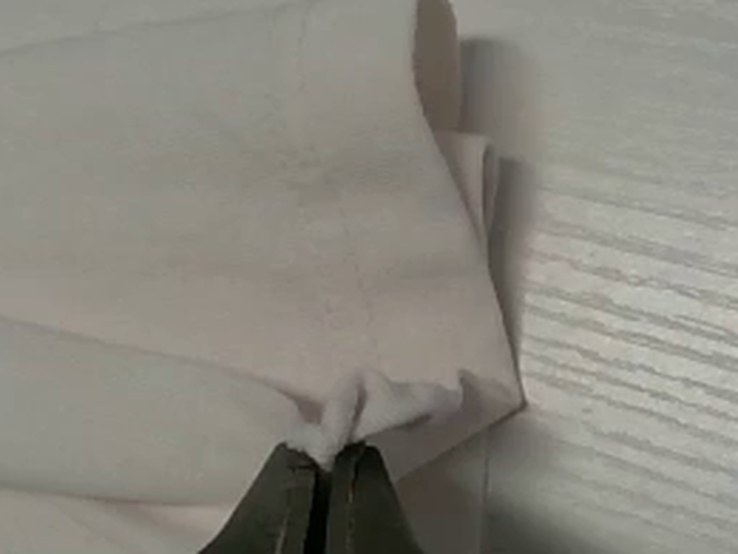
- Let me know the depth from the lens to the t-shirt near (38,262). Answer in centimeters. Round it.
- 21 centimeters
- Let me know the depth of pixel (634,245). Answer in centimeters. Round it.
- 16 centimeters
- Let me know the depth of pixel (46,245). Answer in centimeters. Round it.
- 21 centimeters
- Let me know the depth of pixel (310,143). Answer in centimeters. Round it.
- 17 centimeters
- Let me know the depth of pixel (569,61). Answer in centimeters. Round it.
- 17 centimeters
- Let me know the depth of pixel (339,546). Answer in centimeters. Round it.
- 10 centimeters
